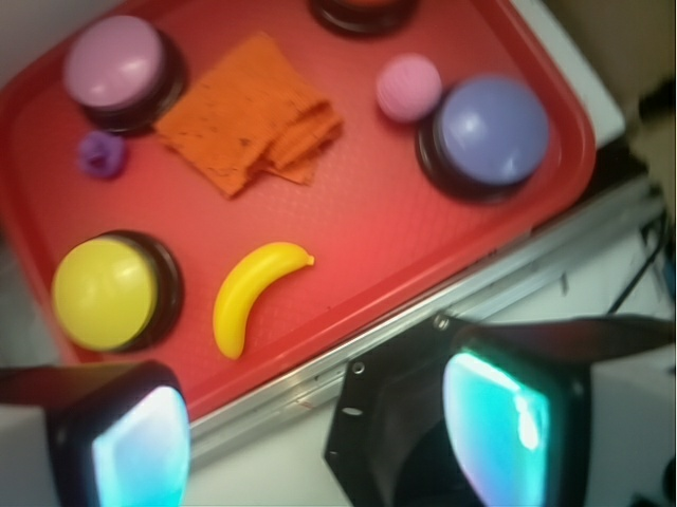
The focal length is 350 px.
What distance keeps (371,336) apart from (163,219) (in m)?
0.170

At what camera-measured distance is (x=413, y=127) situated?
25.3 cm

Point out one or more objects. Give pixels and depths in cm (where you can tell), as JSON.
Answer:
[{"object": "banana", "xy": [252, 293]}, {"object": "yellow button", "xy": [105, 293], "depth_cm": 21.1}]

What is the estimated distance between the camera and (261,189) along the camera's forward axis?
25.1 centimetres

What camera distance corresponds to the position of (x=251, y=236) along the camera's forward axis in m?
0.249

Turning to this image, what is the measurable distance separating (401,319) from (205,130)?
189mm

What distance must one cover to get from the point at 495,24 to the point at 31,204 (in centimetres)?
38.9

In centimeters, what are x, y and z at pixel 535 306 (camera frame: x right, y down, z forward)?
(15.9, 3.6, 25.2)

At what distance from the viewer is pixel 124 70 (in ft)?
0.743

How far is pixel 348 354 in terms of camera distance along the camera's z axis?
236 millimetres

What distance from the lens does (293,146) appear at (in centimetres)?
23.9

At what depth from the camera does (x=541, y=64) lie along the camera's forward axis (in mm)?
248

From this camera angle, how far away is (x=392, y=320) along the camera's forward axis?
23.7 centimetres

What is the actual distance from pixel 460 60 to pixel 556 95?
3.03 inches

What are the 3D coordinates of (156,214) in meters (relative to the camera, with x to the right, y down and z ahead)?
(-0.120, -0.032, 0.251)
